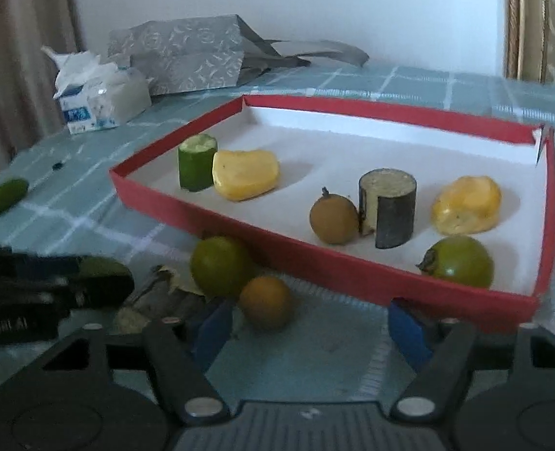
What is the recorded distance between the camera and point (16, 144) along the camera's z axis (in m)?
0.926

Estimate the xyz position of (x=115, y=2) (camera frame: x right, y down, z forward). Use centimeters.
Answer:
(-51.5, -67.4, 88.0)

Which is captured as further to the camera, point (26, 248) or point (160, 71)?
point (160, 71)

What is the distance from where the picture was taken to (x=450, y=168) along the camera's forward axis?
0.262 metres

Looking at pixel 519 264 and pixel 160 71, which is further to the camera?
pixel 160 71

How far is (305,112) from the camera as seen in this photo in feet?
1.180

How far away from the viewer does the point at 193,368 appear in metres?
0.071

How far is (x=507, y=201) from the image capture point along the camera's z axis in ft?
0.707

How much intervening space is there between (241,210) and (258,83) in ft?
1.151

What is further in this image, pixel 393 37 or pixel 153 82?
pixel 393 37

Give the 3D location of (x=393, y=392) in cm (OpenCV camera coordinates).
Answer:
(4.8, 7.2, 13.7)

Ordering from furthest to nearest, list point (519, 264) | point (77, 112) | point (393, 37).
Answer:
point (393, 37) → point (77, 112) → point (519, 264)

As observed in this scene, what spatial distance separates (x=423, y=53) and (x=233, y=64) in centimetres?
40.4

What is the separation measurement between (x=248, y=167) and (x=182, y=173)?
0.214ft

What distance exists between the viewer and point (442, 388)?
6.0cm

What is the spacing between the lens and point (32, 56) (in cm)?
85.7

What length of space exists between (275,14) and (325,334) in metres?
0.777

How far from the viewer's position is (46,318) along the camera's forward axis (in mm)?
128

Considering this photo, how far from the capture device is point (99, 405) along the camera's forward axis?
0.178 ft

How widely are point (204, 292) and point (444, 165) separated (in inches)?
8.09

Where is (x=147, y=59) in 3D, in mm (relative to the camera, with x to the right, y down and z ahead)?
(-231, -285, 555)

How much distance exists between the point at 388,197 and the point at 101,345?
0.159 meters

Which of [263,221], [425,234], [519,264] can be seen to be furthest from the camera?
[263,221]
